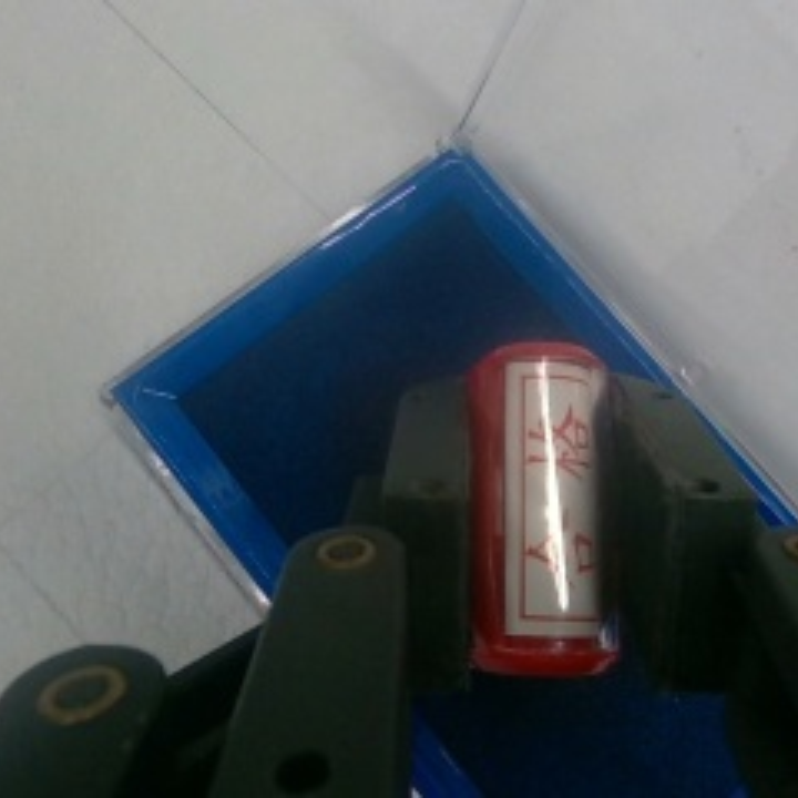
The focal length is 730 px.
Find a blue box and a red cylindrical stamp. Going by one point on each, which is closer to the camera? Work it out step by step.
Blue box: at (433, 280), depth ≈ 14.1 cm
Red cylindrical stamp: at (536, 384), depth ≈ 9.2 cm
Compare the depths: 9.2 < 14.1
Answer: red cylindrical stamp
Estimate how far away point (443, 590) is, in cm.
7.6
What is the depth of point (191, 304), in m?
0.152
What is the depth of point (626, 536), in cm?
8.6
